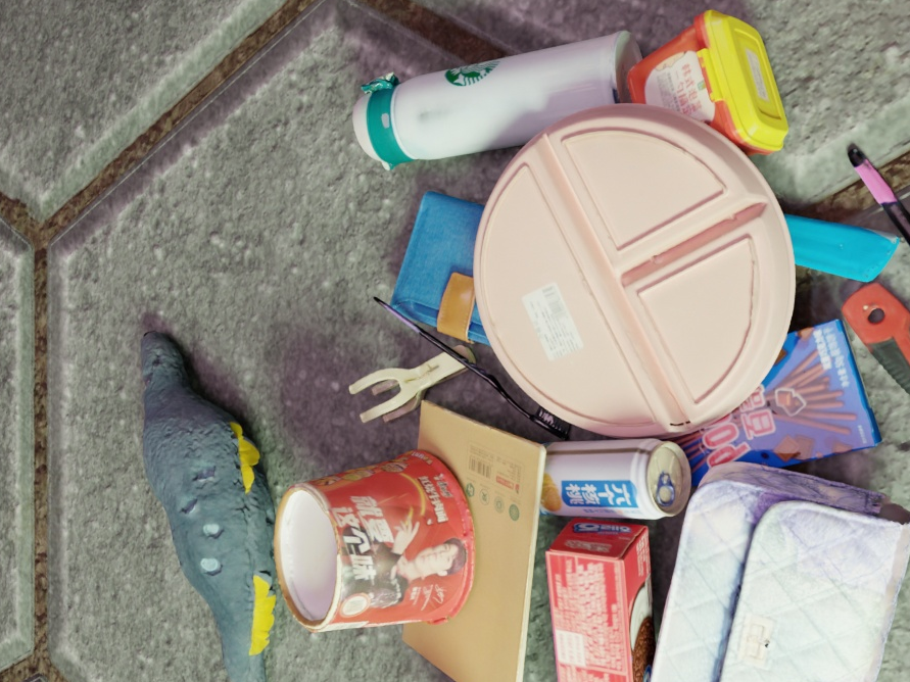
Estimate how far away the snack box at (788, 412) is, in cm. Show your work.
Edges: (672, 440), (863, 384)
Physical size across the line of sight ≈ 13.5 cm
Size in pixels = √((863 − 672)² + (440 − 384)²) = 199 px
Focal length ≈ 940 px
Depth = focal length × physical size / size in pixels = 940 × 13.5 / 199 = 63.8 cm
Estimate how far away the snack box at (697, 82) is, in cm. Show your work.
Edges: (628, 71), (784, 142)
Physical size across the line of sight ≈ 11.3 cm
Size in pixels = √((784 − 628)² + (142 − 71)²) = 171 px
Depth = focal length × physical size / size in pixels = 940 × 11.3 / 171 = 62.1 cm
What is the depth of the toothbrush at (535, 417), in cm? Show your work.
Edges: (373, 299), (570, 432)
Physical size across the line of sight ≈ 18.4 cm
Size in pixels = √((570 − 373)² + (432 − 299)²) = 238 px
Depth = focal length × physical size / size in pixels = 940 × 18.4 / 238 = 72.7 cm
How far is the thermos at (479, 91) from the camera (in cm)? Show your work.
Edges: (352, 111), (640, 59)
Physical size across the line of sight ≈ 22.0 cm
Size in pixels = √((640 − 352)² + (111 − 59)²) = 293 px
Depth = focal length × physical size / size in pixels = 940 × 22.0 / 293 = 70.6 cm
